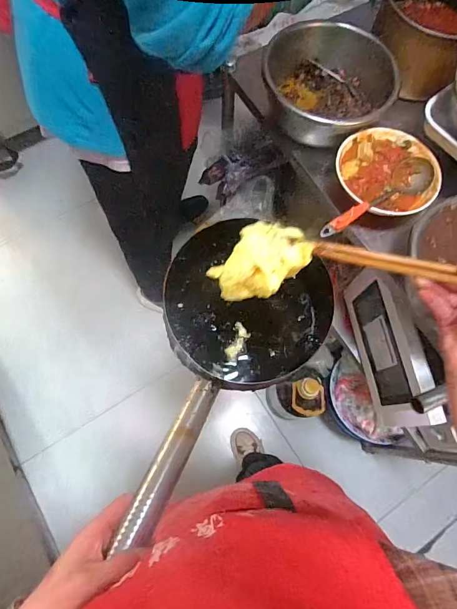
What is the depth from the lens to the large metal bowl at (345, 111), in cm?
74.8
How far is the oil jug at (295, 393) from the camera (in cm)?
120.2
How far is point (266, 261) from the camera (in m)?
0.347
